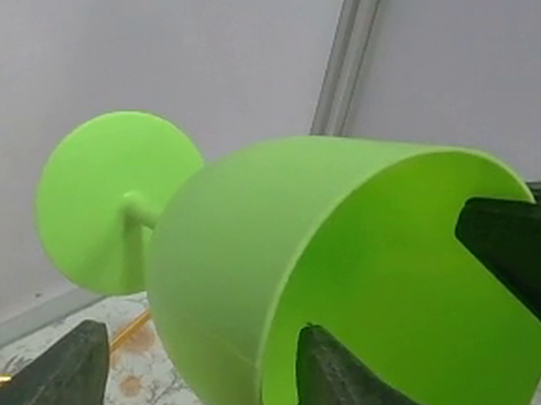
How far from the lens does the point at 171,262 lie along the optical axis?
0.161 m

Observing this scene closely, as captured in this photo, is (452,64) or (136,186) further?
(452,64)

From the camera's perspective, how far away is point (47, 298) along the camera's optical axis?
688 millimetres

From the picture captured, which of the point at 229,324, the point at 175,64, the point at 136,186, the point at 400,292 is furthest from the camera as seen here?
the point at 175,64

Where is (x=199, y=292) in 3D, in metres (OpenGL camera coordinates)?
(-0.015, -0.018, -0.146)

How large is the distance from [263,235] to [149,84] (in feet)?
1.670

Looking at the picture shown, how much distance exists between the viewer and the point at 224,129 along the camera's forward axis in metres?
0.732

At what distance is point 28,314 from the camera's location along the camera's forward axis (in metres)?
0.671

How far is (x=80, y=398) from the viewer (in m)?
0.115

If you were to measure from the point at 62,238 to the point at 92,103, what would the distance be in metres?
0.345

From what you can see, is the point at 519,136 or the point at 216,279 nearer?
the point at 216,279

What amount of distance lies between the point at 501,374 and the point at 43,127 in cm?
46.9

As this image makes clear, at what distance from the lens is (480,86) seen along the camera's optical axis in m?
0.691

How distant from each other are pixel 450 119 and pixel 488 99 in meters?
0.048

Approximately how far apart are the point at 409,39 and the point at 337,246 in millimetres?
566

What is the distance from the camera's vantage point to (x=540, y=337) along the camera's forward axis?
0.566 ft

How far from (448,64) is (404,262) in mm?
552

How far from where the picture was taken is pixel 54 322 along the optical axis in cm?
66.7

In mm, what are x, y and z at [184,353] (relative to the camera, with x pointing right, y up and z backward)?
(-19, -33, -154)

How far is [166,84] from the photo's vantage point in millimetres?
638

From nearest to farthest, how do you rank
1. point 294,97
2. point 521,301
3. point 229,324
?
point 229,324, point 521,301, point 294,97

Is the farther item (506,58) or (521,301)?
(506,58)

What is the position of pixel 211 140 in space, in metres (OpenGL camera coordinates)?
(-0.060, 0.062, -0.727)
